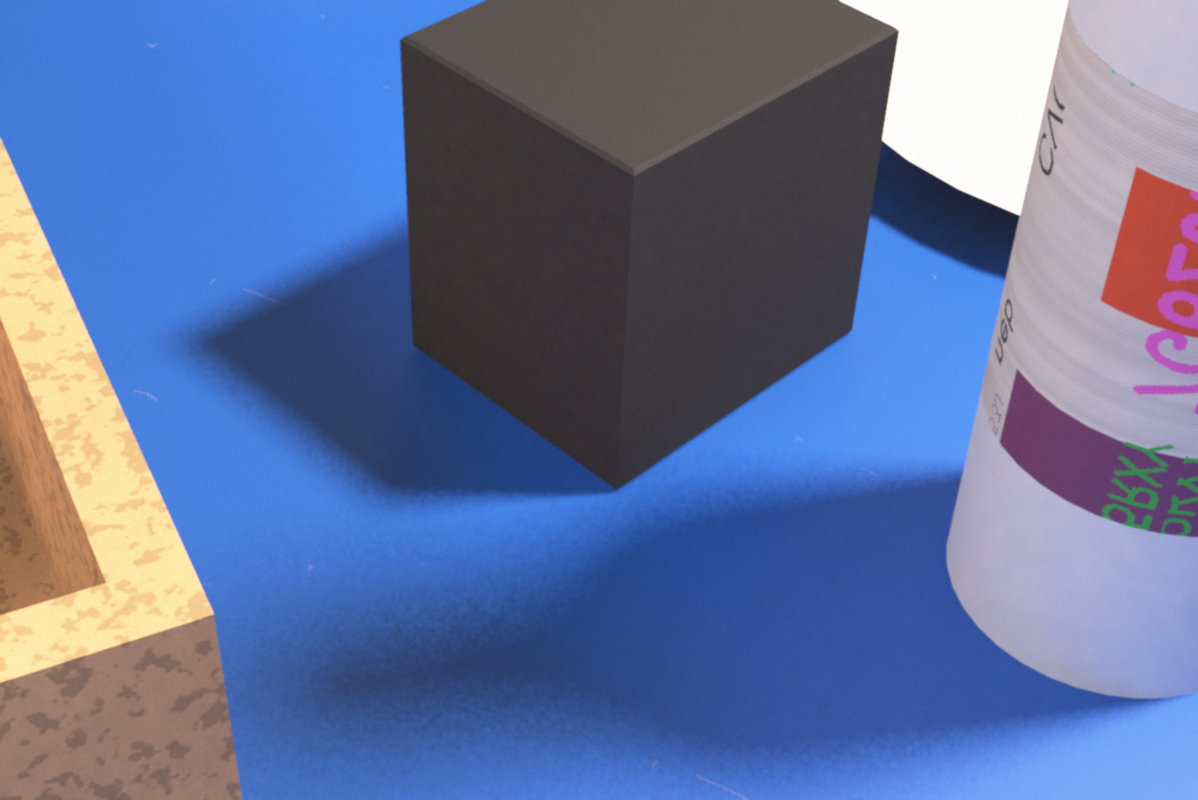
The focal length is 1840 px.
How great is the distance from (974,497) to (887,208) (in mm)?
124

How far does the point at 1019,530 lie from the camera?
313mm

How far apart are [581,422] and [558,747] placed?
0.229ft

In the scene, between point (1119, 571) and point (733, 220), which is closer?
point (1119, 571)

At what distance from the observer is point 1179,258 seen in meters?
0.26

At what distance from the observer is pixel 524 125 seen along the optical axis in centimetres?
32.4

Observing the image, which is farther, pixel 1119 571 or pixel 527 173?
pixel 527 173

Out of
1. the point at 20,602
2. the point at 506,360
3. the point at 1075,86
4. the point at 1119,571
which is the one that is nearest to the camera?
the point at 1075,86

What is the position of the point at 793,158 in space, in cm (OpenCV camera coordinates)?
(3.6, -4.5, 34.3)

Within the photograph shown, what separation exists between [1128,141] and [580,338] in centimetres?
11.5

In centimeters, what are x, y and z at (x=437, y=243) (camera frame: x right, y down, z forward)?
(-3.2, -3.1, 36.2)

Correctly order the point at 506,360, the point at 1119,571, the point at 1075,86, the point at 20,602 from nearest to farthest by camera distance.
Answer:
the point at 1075,86 < the point at 1119,571 < the point at 20,602 < the point at 506,360

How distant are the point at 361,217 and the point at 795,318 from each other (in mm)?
109

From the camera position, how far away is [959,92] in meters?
0.46

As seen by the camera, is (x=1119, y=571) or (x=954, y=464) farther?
(x=954, y=464)

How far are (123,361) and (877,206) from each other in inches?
6.91

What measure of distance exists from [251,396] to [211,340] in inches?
0.81

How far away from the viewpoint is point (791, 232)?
35.6 centimetres

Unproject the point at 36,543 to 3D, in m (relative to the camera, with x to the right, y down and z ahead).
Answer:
(-0.103, 0.026, 0.337)

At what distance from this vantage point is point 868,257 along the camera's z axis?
41.7cm

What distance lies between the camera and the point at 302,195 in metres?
0.43

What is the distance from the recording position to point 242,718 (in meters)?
0.31

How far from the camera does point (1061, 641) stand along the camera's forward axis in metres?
0.32
